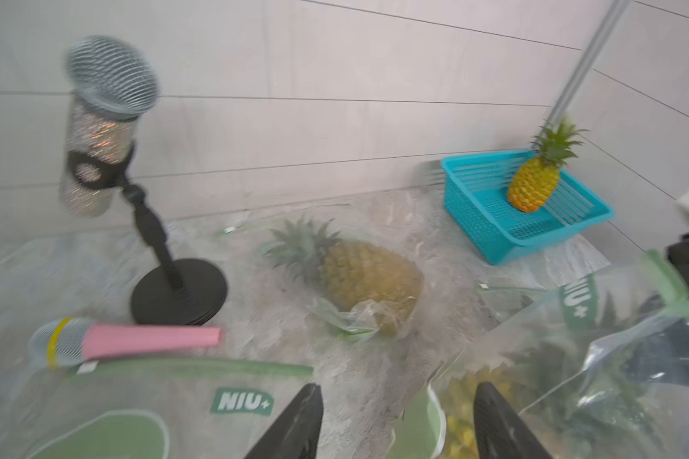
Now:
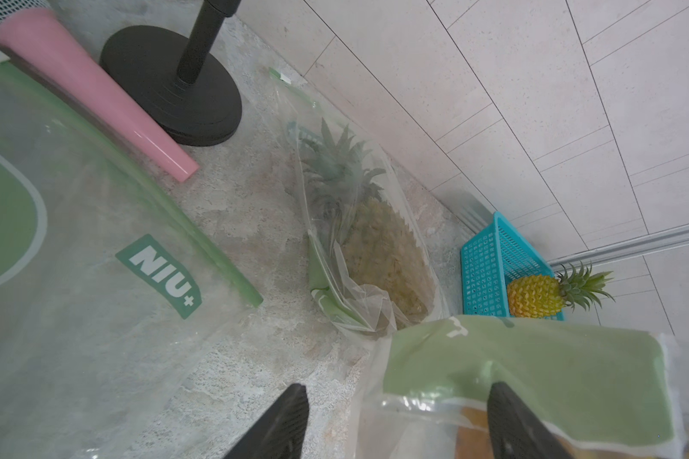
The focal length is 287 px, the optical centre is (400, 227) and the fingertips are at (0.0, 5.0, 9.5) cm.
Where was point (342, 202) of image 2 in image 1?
[315, 267]
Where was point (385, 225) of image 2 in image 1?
[347, 257]
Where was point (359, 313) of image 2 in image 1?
[363, 326]
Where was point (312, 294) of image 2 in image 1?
[342, 337]
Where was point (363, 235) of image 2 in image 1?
[339, 277]
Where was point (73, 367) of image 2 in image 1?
out of view
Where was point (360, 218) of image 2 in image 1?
[330, 268]
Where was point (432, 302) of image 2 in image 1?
[413, 275]
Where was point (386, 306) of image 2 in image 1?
[376, 308]
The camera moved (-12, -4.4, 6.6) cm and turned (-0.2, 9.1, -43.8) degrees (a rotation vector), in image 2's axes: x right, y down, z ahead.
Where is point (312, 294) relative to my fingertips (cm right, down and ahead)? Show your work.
In image 1: (342, 337)
Lens distortion: small, but non-square pixels can throw off triangulation
Depth ≈ 30.2 cm
Right of the camera ≈ -9.2 cm
Down from the camera ≈ 6.5 cm
From the fingertips = (right, down, depth) − fingertips = (-9.2, 6.5, 30.2) − (0.0, 5.0, 9.5) = (-9.2, 1.5, 20.7) cm
Between the fingers? no
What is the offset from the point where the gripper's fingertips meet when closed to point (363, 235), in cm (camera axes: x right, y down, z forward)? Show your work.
In image 1: (339, 277)
Lens distortion: small
Corrected for the turn = (339, 277) rotated by (0.2, -9.1, 43.8) degrees = (275, 202)
Parallax in x = 275 − 363 = -88 px
Pixels from centre = 275 − 400 = -125 px
Depth = (focal length × move right − pixels from centre × move ahead) / parallax = (287 × (-12) − (-125) × 6.6) / (-88) = (-3444 − (-825)) / (-88) = -2619 / (-88) = 29.8 cm
Right of the camera = (x − centre x) × depth / focal length = (363 − 400) × 29.8 / 287 = -3.8 cm
Down from the camera = (y − centre y) × depth / focal length = (235 − 227) × 29.8 / 287 = 0.8 cm
From the fingertips = (right, down, depth) − fingertips = (-3.8, 0.8, 29.8) − (0.0, 5.0, 9.5) = (-3.8, -4.2, 20.3) cm
Between the fingers? no
